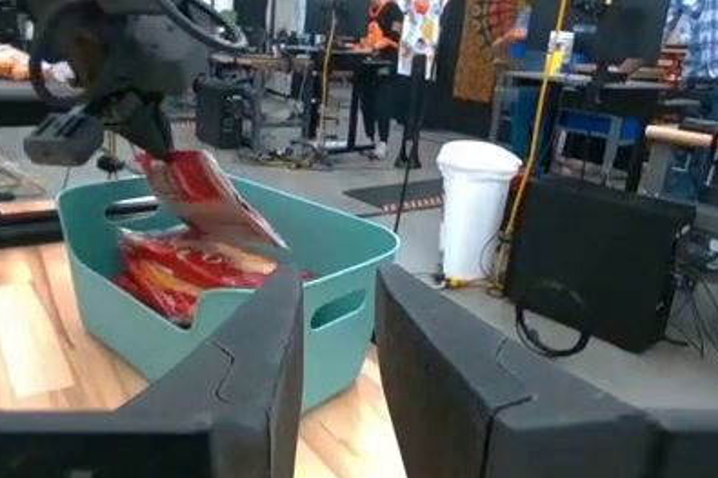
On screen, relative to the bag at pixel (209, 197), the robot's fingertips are lower.
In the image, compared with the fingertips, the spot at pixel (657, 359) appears lower.
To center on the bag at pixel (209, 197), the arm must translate left.
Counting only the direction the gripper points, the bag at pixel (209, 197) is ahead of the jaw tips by 36 cm.
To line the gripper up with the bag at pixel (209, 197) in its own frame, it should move 8 cm to the left and 13 cm down.
